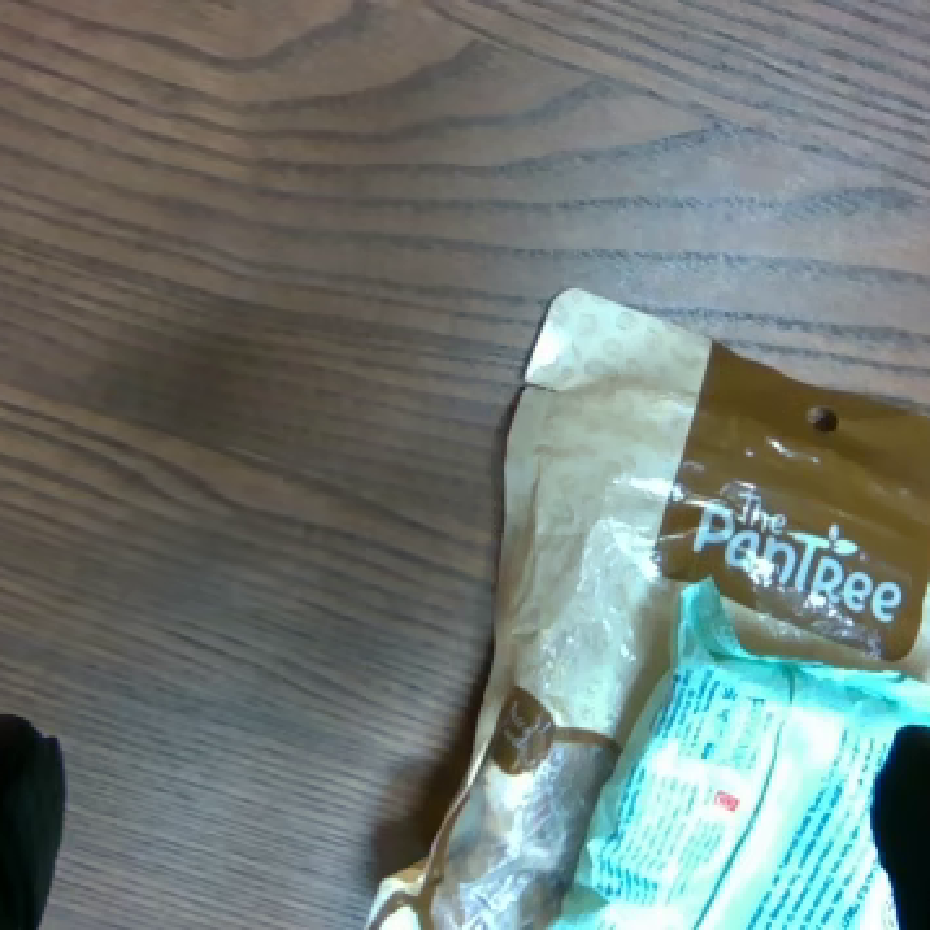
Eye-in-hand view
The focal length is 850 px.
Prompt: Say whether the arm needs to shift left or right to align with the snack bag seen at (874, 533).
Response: Right

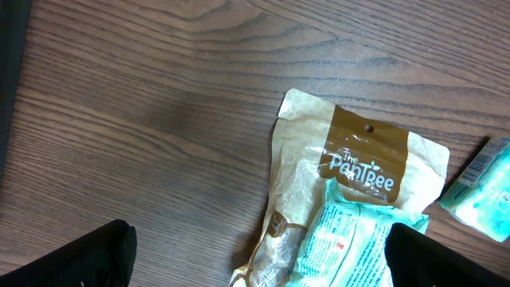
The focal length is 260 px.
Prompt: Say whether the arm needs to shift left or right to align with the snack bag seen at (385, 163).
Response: Right

